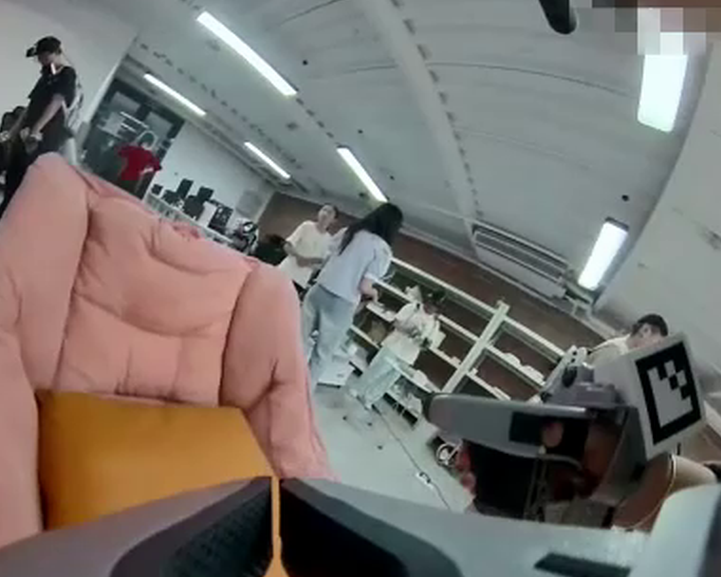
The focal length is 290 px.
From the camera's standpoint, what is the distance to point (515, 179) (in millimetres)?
3010

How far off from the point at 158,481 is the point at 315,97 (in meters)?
4.173

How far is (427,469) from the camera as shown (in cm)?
263.2

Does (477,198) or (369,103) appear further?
(477,198)

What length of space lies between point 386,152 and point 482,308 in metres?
2.488

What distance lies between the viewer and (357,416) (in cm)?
279.2

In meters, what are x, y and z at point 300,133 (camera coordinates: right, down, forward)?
(-0.862, -2.582, 4.541)

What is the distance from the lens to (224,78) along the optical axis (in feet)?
12.096

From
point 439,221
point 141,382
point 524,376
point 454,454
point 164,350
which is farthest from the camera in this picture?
point 439,221

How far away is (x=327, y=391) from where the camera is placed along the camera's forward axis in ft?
9.537

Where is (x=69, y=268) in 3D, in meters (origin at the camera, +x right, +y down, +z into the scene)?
(-0.454, -0.057, 0.314)

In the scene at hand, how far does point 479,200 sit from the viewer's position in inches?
151.07

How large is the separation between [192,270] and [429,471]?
3017 mm

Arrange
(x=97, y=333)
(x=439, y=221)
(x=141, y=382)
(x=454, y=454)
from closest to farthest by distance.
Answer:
(x=97, y=333) < (x=141, y=382) < (x=454, y=454) < (x=439, y=221)

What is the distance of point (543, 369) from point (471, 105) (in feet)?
10.602

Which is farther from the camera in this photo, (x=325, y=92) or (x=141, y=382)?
(x=325, y=92)

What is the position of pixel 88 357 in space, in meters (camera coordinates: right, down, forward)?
(-0.452, 0.101, 0.332)

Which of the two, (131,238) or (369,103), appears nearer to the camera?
(131,238)

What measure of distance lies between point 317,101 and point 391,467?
4.220 metres

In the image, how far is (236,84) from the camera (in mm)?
3749

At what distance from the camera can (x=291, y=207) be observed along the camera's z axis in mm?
5482

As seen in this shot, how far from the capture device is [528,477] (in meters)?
0.167

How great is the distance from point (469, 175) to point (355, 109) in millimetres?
1521
